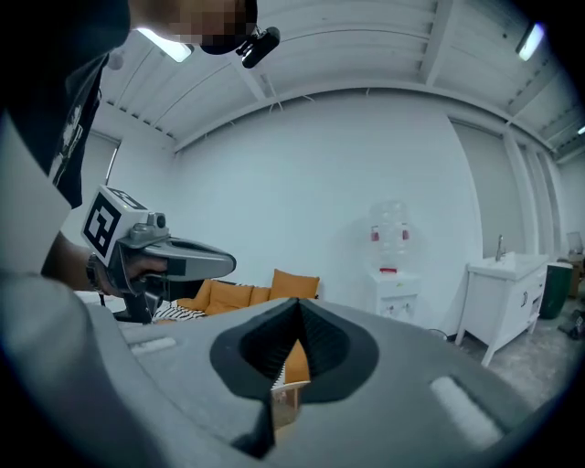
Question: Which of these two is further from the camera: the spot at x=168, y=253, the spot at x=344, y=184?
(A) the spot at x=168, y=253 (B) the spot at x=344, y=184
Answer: (B)

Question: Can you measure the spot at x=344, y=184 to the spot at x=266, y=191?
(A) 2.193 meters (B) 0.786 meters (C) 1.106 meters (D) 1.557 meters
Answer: (B)

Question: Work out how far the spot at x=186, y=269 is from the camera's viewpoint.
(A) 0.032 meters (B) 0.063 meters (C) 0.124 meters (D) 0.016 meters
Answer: (C)

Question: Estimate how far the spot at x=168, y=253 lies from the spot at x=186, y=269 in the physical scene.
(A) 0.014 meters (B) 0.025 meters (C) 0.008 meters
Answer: (B)

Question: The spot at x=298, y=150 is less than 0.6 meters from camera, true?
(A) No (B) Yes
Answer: (A)

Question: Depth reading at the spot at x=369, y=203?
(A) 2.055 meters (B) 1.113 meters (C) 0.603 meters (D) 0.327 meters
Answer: (B)

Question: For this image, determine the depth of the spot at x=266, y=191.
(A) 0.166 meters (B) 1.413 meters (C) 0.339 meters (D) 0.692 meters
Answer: (B)

